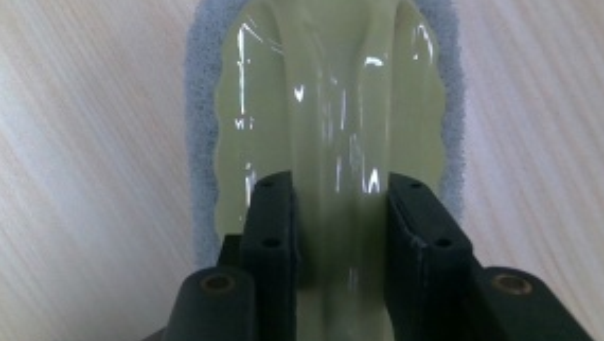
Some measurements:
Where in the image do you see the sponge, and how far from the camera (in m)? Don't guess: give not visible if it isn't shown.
<325, 87>, 0.095 meters
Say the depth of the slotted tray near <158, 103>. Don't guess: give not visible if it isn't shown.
not visible
